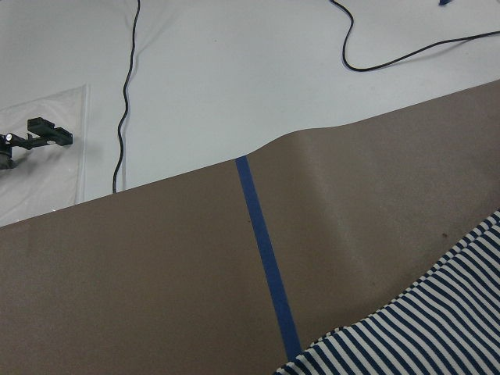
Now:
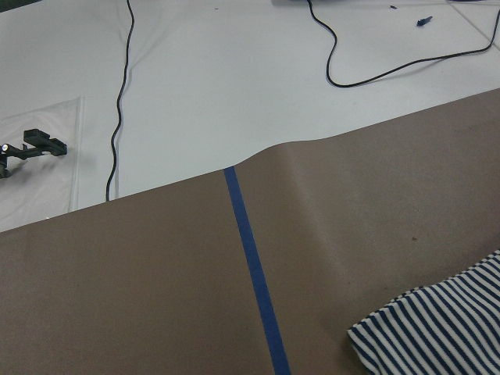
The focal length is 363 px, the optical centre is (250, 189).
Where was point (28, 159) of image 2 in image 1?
[33, 149]
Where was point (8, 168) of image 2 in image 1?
[13, 158]
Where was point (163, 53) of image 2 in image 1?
[171, 38]
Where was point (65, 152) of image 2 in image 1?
[70, 142]
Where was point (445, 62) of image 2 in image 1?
[470, 44]
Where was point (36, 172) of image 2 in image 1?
[41, 162]
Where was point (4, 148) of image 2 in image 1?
[8, 138]
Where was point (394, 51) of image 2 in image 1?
[414, 33]
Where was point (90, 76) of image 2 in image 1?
[95, 62]
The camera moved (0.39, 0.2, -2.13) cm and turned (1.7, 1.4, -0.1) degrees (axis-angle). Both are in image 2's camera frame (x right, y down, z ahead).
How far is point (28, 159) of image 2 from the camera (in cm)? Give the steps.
Match in image 1: (33, 149)
Lens distortion: small
Corrected for the turn = (33, 149) rotated by (-1.7, -1.4, 0.1) degrees = (21, 159)
Disparity in x = 21 − 28 = -7 px, too small to triangulate
Depth ≈ 53.4 cm
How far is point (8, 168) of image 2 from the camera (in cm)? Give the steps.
Match in image 1: (13, 158)
Lens distortion: small
Corrected for the turn = (13, 158) rotated by (-1.7, -1.4, 0.1) degrees = (1, 168)
Disparity in x = 1 − 8 = -7 px, too small to triangulate
Depth ≈ 52.9 cm
